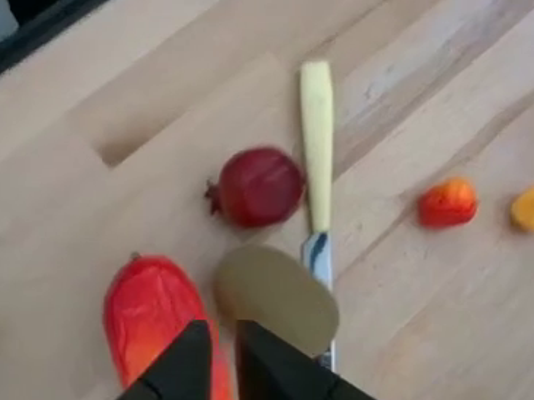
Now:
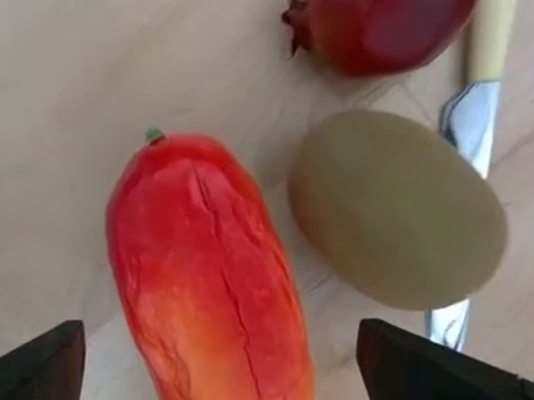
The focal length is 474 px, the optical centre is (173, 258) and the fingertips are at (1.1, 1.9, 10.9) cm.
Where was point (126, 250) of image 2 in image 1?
[118, 320]
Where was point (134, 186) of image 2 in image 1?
[124, 282]
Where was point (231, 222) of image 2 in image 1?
[180, 304]
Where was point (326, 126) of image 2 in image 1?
[234, 254]
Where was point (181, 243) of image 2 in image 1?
[151, 315]
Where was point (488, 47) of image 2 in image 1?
[319, 213]
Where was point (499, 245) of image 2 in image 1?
[335, 322]
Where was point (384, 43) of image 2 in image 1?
[259, 209]
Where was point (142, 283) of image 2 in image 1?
[127, 339]
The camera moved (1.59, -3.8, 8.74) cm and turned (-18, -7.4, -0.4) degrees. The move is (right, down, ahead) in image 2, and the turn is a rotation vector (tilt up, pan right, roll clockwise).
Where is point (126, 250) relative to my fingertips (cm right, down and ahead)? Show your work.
In image 1: (118, 320)
Lens distortion: small
Corrected for the turn = (118, 320) rotated by (18, 7.4, 0.4) degrees = (180, 169)
Disparity in y = 169 - 250 = -81 px
Pixels from centre = 169 - 258 = -89 px
Depth = (focal length · move down - pixels from centre · move ahead) / disparity = (474 · (-3.8) - (-89) · 8.74) / (-81) = (-1801.2 - (-777.86)) / (-81) = -1023.34 / (-81) = 12.6 cm
Right of the camera = (x - centre x) · depth / focal length = (126 - 173) · 12.6 / 474 = -1.2 cm
Down from the camera = (y - centre y) · depth / focal length = (250 - 258) · 12.6 / 474 = -0.2 cm
From the fingertips = (right, down, depth) - fingertips = (-1.2, -0.2, 12.6) - (1.1, 1.9, 10.9) = (-2.3, -2.1, 1.7) cm
Would the fingertips close on that exact spot? no
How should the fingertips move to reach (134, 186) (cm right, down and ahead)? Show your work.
In image 1: (124, 282)
Lens distortion: small
Corrected for the turn = (124, 282) rotated by (18, 7.4, 0.4) degrees = (186, 130)
Disparity in y = 130 - 186 = -56 px
Pixels from centre = 130 - 258 = -128 px
Depth = (focal length · move down - pixels from centre · move ahead) / disparity = (474 · (-3.8) - (-128) · 8.74) / (-56) = (-1801.2 - (-1118.72)) / (-56) = -682.48 / (-56) = 12.2 cm
Right of the camera = (x - centre x) · depth / focal length = (134 - 173) · 12.2 / 474 = -1.0 cm
Down from the camera = (y - centre y) · depth / focal length = (186 - 258) · 12.2 / 474 = -1.9 cm
From the fingertips = (right, down, depth) - fingertips = (-1.0, -1.9, 12.2) - (1.1, 1.9, 10.9) = (-2.1, -3.8, 1.3) cm
Would the fingertips close on that exact spot? no
